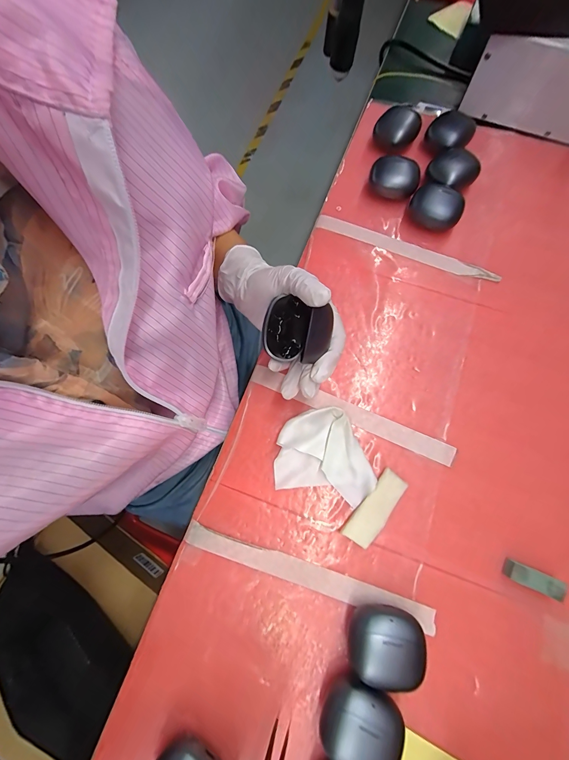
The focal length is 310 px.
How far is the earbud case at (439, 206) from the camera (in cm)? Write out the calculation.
Endpoints: (412, 197), (461, 218)
Physical size ≈ 6.2 cm
Size in pixels = √((461 − 412)² + (218 − 197)²) = 53 px
Distance = focal length × physical size ÷ size in pixels = 310 × 6.2 ÷ 53 = 36.3 cm
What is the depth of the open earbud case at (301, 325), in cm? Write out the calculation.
Endpoints: (261, 330), (333, 330)
Physical size ≈ 6.1 cm
Size in pixels = 333 − 261 = 72 px
Distance = focal length × physical size ÷ size in pixels = 310 × 6.1 ÷ 72 = 26.3 cm
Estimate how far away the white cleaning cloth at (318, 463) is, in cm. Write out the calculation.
Endpoints: (273, 473), (374, 473)
Physical size ≈ 9.3 cm
Size in pixels = 374 − 273 = 101 px
Distance = focal length × physical size ÷ size in pixels = 310 × 9.3 ÷ 101 = 28.5 cm
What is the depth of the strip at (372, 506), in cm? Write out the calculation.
Endpoints: (400, 477), (352, 541)
Physical size ≈ 7.0 cm
Size in pixels = √((400 − 352)² + (541 − 477)²) = 80 px
Distance = focal length × physical size ÷ size in pixels = 310 × 7.0 ÷ 80 = 27.1 cm
